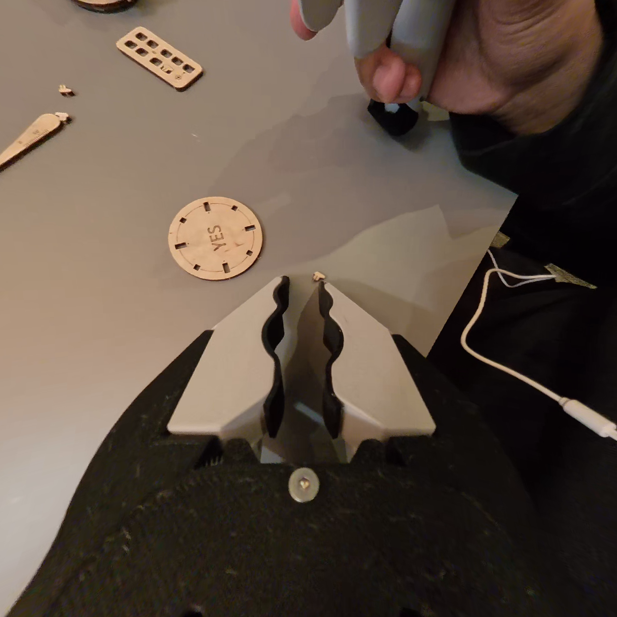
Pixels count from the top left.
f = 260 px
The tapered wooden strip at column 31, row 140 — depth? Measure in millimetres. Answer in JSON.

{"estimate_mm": 149}

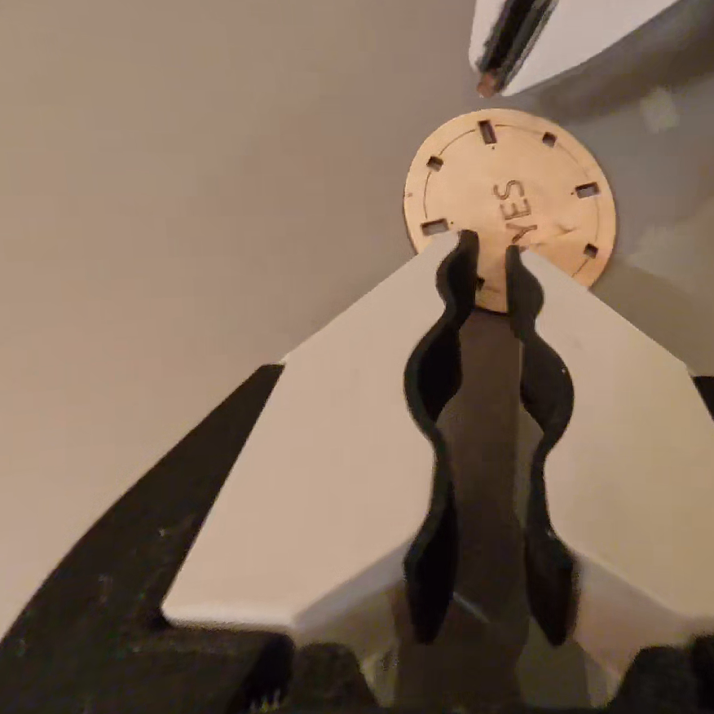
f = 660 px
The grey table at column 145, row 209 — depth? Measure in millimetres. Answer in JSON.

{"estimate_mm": 151}

